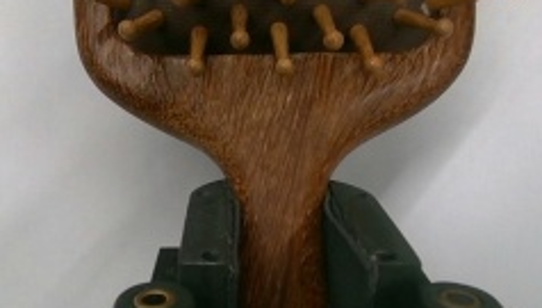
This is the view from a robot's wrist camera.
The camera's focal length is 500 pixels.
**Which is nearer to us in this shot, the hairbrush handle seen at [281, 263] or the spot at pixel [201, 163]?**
the hairbrush handle seen at [281, 263]

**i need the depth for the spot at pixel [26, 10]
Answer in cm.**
16.4 cm

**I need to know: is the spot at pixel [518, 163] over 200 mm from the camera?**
no

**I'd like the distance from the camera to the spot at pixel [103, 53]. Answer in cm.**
8.5 cm

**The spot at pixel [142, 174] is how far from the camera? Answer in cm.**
13.9 cm

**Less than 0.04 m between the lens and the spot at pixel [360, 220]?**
no

